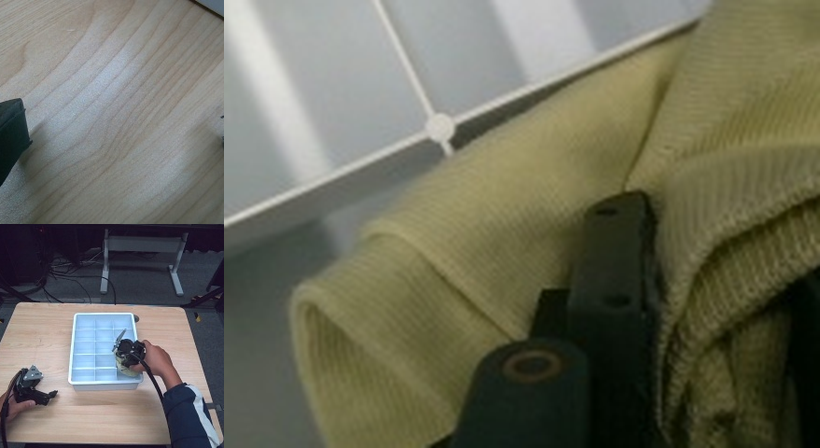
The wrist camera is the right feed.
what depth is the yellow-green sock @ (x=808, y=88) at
8.5 centimetres.

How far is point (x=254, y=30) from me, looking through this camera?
14.9 centimetres.

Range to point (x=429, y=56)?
15.1 centimetres.

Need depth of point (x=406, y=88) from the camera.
15.1 centimetres.

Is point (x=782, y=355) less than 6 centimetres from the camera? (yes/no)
No.

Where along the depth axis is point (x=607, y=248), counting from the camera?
8.3 centimetres.

